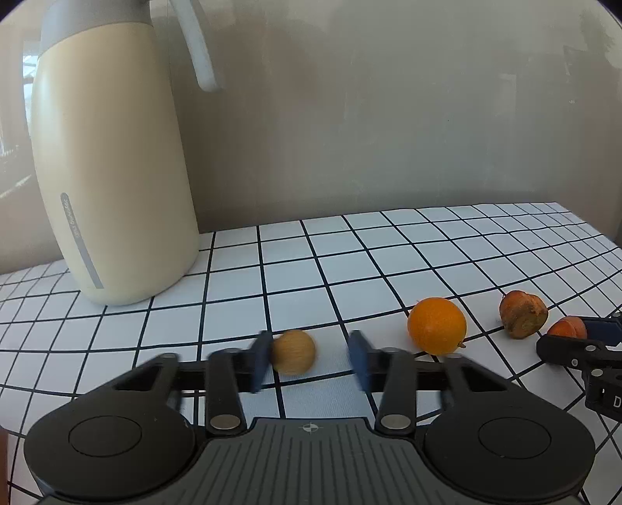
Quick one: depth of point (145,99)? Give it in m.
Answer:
about 0.150 m
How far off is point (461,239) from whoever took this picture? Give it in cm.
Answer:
about 27.0 cm
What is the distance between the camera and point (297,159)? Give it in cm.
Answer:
about 30.0 cm
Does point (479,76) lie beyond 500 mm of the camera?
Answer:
nope
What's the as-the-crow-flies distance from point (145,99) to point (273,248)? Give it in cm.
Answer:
about 17.1 cm
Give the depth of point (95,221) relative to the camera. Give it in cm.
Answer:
about 15.7 cm
